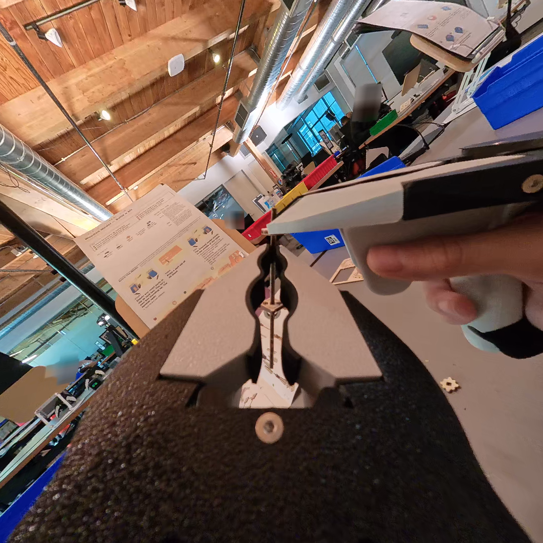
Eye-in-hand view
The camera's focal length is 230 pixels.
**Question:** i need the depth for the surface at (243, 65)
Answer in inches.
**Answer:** 178.3

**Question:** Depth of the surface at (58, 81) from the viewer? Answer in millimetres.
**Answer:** 2546

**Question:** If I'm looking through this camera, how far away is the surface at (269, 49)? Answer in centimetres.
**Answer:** 367.4

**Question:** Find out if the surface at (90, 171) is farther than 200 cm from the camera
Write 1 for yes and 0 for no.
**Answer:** 1

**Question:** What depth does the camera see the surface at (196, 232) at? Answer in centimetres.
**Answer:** 60.8

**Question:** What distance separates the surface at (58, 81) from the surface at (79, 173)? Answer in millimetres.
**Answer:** 1382

